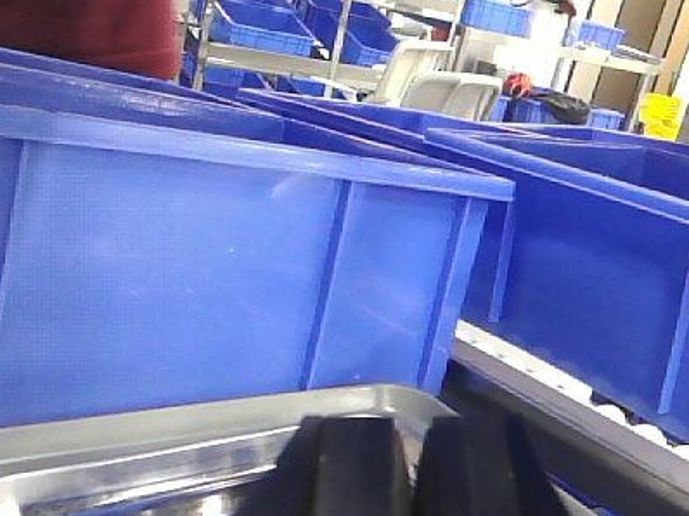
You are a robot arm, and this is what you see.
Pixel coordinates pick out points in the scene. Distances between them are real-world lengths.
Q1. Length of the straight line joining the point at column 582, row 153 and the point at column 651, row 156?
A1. approximately 13.0 centimetres

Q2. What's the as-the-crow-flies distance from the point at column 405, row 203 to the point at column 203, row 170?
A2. approximately 15.6 centimetres

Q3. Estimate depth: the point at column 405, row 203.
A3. approximately 58.6 centimetres

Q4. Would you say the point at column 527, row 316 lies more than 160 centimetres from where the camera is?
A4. nope

